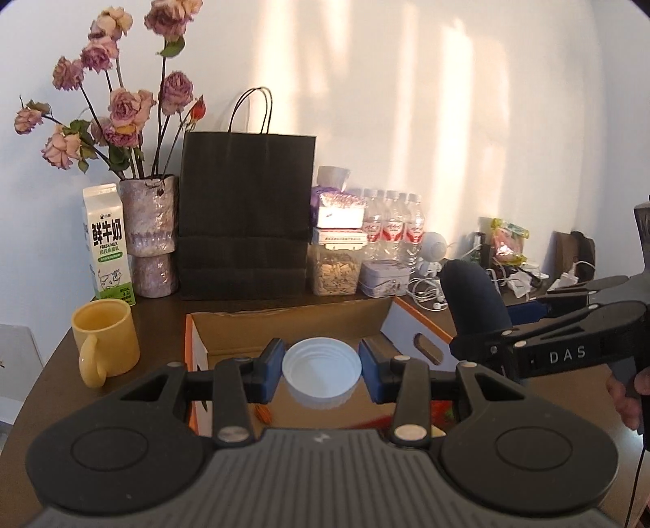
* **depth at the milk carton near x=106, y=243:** 44 centimetres
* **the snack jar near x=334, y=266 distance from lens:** 63 centimetres
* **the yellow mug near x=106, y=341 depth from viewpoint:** 31 centimetres
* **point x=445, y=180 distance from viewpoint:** 78 centimetres
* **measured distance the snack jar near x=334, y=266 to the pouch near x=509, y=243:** 66 centimetres
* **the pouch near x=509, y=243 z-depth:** 88 centimetres
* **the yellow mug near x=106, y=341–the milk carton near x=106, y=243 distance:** 22 centimetres
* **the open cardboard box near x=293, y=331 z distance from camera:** 45 centimetres
